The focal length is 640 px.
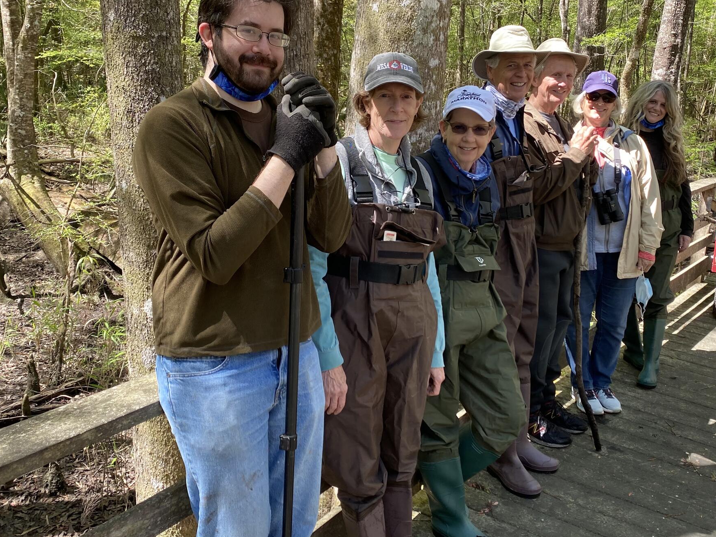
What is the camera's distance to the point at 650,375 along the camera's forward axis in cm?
496

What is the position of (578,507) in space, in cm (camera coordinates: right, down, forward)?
(121, 130, 351)

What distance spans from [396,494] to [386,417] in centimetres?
36

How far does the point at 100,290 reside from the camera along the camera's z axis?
838cm

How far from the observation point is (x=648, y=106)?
14.5 feet

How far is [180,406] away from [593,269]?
315 cm

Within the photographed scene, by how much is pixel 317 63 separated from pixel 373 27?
9.82ft

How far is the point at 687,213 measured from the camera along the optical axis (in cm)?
477

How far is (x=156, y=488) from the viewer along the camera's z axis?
3.68 meters

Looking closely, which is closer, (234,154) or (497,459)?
(234,154)

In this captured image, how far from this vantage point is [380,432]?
255 cm

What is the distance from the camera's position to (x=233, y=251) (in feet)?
5.67

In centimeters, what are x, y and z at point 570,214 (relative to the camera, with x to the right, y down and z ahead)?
(125, -32, 366)

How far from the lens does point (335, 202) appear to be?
2.09 metres

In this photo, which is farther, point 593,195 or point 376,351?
point 593,195

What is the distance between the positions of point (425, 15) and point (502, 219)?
1.10 m

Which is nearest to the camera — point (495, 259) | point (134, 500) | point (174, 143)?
point (174, 143)

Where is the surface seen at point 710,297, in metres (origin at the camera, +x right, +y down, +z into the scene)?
(3.99, 0.33, 7.00)

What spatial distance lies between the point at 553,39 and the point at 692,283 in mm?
4913

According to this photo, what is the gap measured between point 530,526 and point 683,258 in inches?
155

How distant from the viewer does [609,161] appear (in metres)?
4.13

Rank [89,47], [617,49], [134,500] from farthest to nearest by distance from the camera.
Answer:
1. [617,49]
2. [89,47]
3. [134,500]

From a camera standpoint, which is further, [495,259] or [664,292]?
[664,292]
